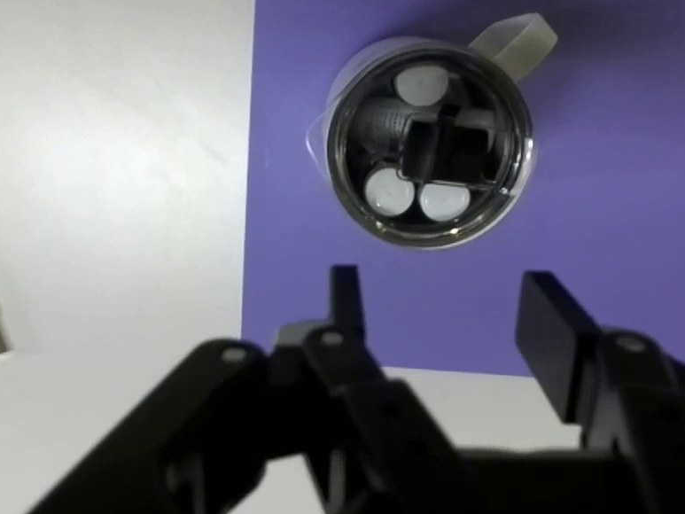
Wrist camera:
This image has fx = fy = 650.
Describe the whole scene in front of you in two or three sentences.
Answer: I'm looking down at a handled cup standing on a purple sheet or mat, which lies on a whitish surface. White round pieces and dark pieces can be seen within the cup's rim. My black gripper fingers are open and blurry in the lower part of the view.
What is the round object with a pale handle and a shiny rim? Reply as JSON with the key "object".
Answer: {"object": "cup"}
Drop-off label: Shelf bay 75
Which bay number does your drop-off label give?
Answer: Bay 75
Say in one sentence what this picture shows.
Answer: A handled cup with white round pieces and dark pieces visible inside its rim sits on a purple surface, with my black gripper fingers in the foreground.
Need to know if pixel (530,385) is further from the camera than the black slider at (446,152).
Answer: yes
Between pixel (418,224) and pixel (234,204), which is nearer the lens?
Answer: pixel (418,224)
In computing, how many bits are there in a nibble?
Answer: Four bits
